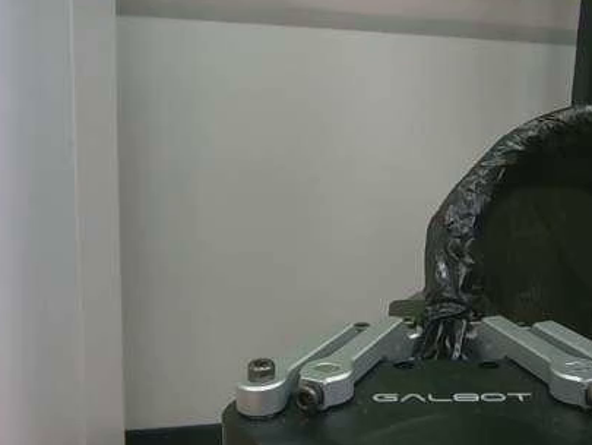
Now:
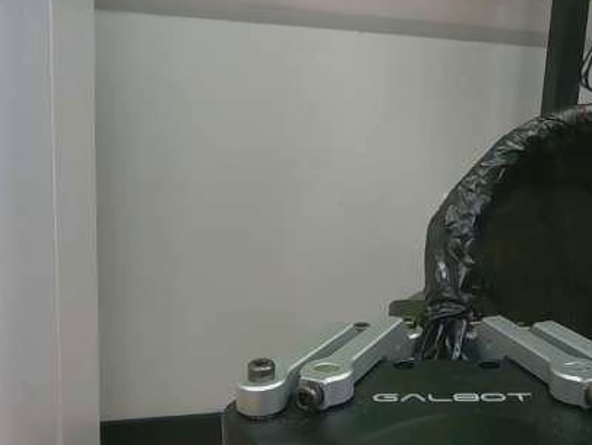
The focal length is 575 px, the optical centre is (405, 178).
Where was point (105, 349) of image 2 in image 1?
[130, 356]
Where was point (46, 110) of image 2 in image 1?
[66, 113]
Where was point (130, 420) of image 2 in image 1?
[155, 430]
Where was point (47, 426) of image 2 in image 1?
[70, 438]
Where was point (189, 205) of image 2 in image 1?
[212, 211]
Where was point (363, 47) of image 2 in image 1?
[386, 48]
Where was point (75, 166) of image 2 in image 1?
[97, 171]
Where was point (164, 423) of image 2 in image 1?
[189, 432]
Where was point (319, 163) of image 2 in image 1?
[343, 166]
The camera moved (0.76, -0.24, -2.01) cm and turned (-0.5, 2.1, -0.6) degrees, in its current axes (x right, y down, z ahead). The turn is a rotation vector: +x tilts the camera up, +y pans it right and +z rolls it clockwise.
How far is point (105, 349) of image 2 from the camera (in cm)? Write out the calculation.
In image 1: (130, 356)
Lens distortion: small
With the camera's turn undone = (130, 356) rotated by (0.5, -2.1, 0.6) degrees = (103, 351)
Disparity in x = 103 - 105 = -2 px, too small to triangulate
Depth: about 87.5 cm
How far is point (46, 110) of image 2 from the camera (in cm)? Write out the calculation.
In image 1: (66, 113)
Lens distortion: small
With the camera's turn undone = (66, 113) rotated by (0.5, -2.1, 0.6) degrees = (37, 103)
Disparity in x = 37 - 46 = -9 px, too small to triangulate
Depth: about 43.1 cm
